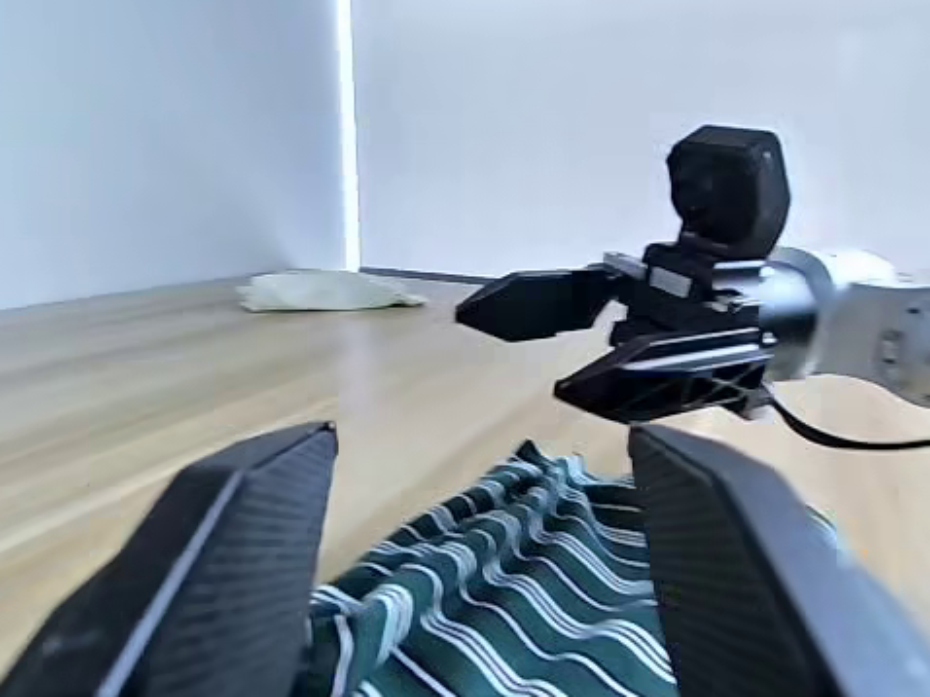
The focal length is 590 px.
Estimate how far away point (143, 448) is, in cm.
36.4
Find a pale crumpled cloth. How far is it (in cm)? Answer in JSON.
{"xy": [329, 293], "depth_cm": 76.1}
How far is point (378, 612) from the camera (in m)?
0.201
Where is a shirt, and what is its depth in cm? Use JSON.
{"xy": [512, 604], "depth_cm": 22.1}
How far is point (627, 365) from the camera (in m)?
0.218
